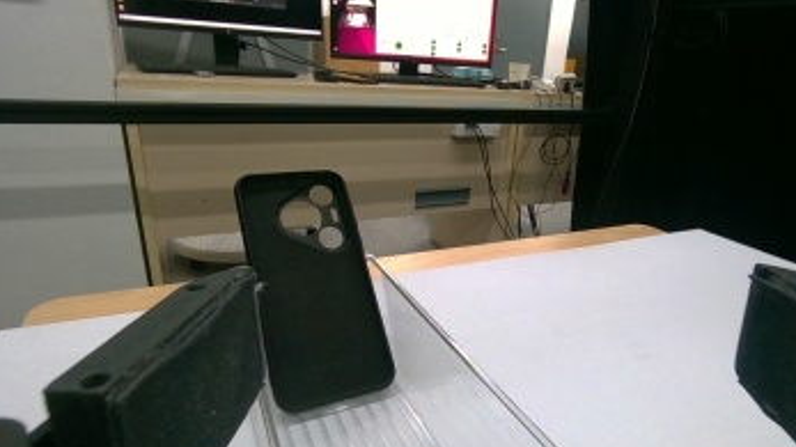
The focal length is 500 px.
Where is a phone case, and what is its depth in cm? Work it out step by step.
Position in the image: (324, 340)
Edge pixels: (281, 172), (338, 399)
Size in the image = √((338 − 281)² + (399 − 172)²) = 234 px
Real size ≈ 16.6 cm
Distance = focal length × real size / size in the image = 500 × 16.6 / 234 = 35.5 cm
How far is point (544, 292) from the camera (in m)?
0.501
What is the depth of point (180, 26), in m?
1.527
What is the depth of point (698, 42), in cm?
144.7
